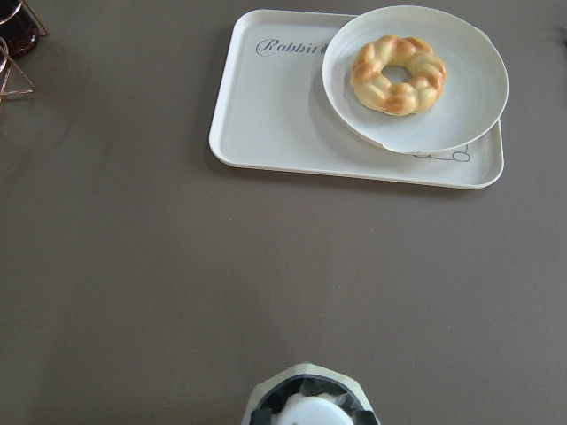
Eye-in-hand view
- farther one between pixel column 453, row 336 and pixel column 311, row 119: pixel column 311, row 119
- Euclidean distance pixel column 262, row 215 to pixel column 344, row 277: 10.1 centimeters
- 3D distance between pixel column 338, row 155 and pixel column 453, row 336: 20.8 centimeters
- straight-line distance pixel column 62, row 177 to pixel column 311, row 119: 27.5 centimeters
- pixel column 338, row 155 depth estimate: 43.9 centimeters
